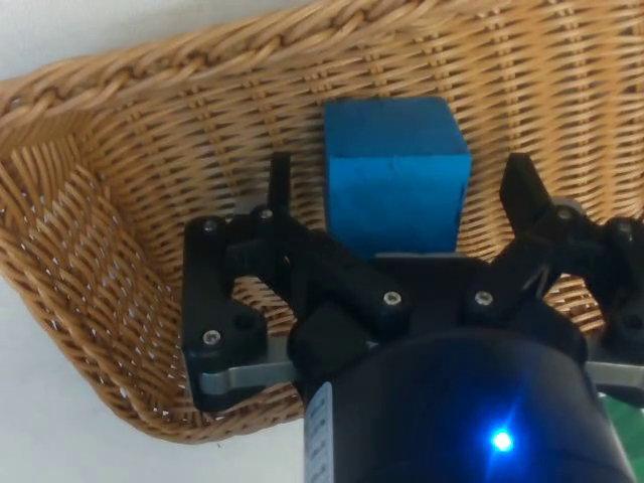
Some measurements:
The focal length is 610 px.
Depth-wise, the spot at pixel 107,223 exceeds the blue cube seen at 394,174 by 5.6 centimetres.
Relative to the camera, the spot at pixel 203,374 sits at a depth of 14.4 centimetres.
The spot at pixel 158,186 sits 27.1 centimetres from the camera.
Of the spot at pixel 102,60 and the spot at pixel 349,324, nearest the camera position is the spot at pixel 349,324.
